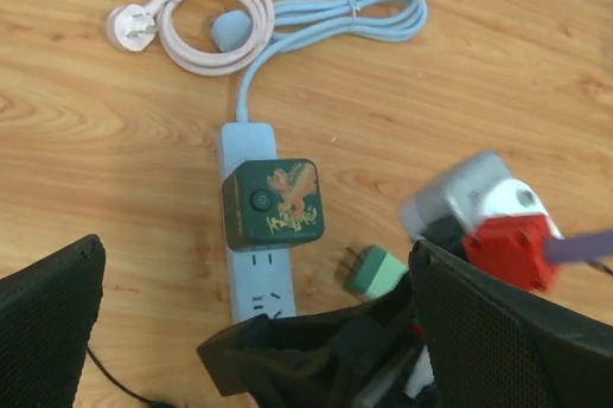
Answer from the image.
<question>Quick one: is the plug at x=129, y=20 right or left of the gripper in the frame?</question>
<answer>left</answer>
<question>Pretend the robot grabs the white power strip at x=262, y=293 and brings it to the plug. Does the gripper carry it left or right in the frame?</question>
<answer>left</answer>
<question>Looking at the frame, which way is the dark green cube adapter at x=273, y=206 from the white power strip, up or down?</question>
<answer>up</answer>
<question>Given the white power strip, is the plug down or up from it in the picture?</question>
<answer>up</answer>
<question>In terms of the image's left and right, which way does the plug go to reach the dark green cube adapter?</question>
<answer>right</answer>
